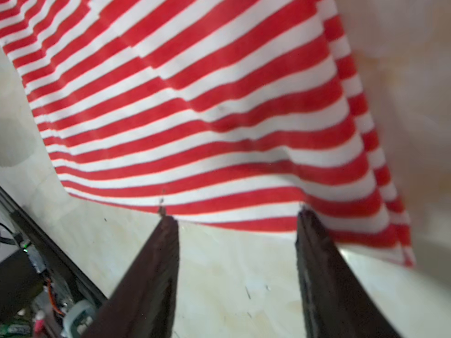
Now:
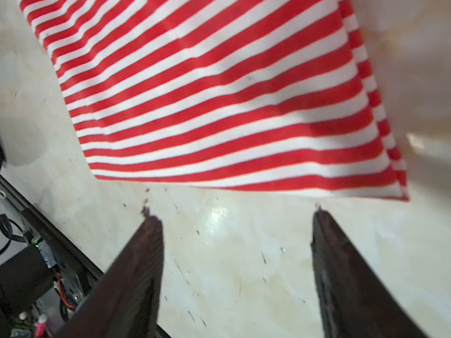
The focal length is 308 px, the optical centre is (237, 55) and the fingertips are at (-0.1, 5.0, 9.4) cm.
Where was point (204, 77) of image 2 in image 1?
[171, 101]
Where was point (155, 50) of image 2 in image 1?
[117, 66]
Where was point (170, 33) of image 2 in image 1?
[131, 48]
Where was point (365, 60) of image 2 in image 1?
[359, 93]
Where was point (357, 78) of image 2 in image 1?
[348, 117]
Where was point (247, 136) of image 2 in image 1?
[221, 168]
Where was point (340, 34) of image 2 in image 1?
[327, 62]
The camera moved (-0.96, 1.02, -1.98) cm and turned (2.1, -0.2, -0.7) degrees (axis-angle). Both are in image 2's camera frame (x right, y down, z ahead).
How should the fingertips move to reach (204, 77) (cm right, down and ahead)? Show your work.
Match in image 1: (171, 101)
Lens distortion: small
Corrected for the turn = (171, 101) rotated by (-2.1, 0.2, 0.7) degrees = (171, 112)
Disparity in y = 112 - 77 = 35 px
Pixels from centre = 112 - 55 = 57 px
Depth = (focal length * move down - pixels from centre * move ahead) / disparity = (308 * 1.02 - 57 * (-1.98)) / 35 = (314.16 - (-112.86)) / 35 = 427.02 / 35 = 12.2 cm
Right of the camera = (x - centre x) * depth / focal length = (204 - 237) * 12.2 / 308 = -1.3 cm
Down from the camera = (y - centre y) * depth / focal length = (77 - 55) * 12.2 / 308 = 0.9 cm
From the fingertips = (right, down, depth) - fingertips = (-1.3, 0.9, 12.2) - (-0.1, 5.0, 9.4) = (-1.2, -4.1, 2.8) cm
If I closed now, would that point be between the fingertips? no
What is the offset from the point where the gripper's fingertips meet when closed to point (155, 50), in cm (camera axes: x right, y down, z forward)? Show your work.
Match in image 1: (117, 66)
Lens distortion: small
Corrected for the turn = (117, 66) rotated by (-2.1, 0.2, 0.7) degrees = (118, 76)
Disparity in x = 118 - 155 = -37 px
Pixels from centre = 118 - 237 = -119 px
Depth = (focal length * move right - pixels from centre * move ahead) / disparity = (308 * (-0.96) - (-119) * (-1.98)) / (-37) = (-295.68 - 235.62) / (-37) = -531.3 / (-37) = 14.4 cm
Right of the camera = (x - centre x) * depth / focal length = (155 - 237) * 14.4 / 308 = -3.8 cm
Down from the camera = (y - centre y) * depth / focal length = (50 - 55) * 14.4 / 308 = -0.2 cm
From the fingertips = (right, down, depth) - fingertips = (-3.8, -0.2, 14.4) - (-0.1, 5.0, 9.4) = (-3.7, -5.2, 5.0) cm
If I closed now, would that point be between the fingertips? no
